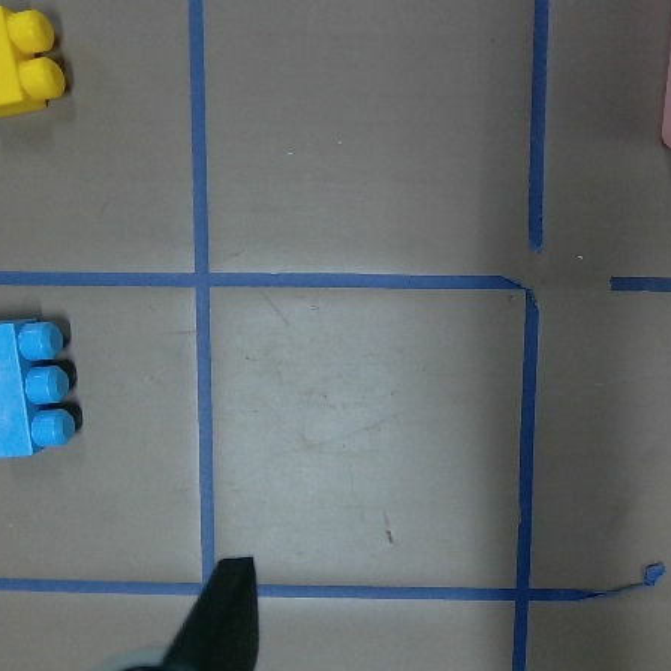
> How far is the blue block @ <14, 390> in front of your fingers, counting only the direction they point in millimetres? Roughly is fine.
320 mm in the pointing direction.
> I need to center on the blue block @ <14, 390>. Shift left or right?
Looks like left.
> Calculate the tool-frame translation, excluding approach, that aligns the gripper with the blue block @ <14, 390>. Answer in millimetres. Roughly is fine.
Shift 297 mm left and 32 mm down.
